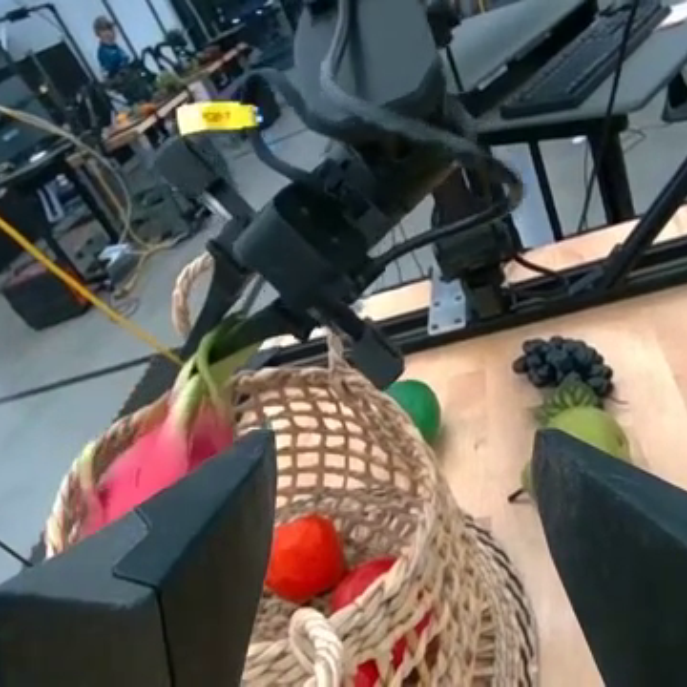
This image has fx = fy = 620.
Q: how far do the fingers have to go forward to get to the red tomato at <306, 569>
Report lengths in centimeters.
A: 32.9
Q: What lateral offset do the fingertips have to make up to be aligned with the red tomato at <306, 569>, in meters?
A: 0.057 left
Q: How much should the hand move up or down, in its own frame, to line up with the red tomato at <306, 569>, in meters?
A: 0.297 down
